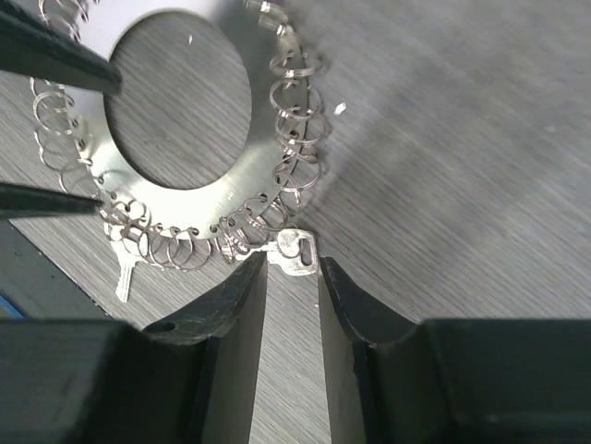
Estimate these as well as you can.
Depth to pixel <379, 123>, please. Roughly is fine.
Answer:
0.15 meters
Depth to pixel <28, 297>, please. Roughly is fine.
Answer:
0.25 meters
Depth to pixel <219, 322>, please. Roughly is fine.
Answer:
0.08 meters
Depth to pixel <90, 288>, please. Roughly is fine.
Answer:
0.23 meters
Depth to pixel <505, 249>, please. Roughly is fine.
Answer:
0.15 meters
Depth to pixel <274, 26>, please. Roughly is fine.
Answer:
0.16 meters
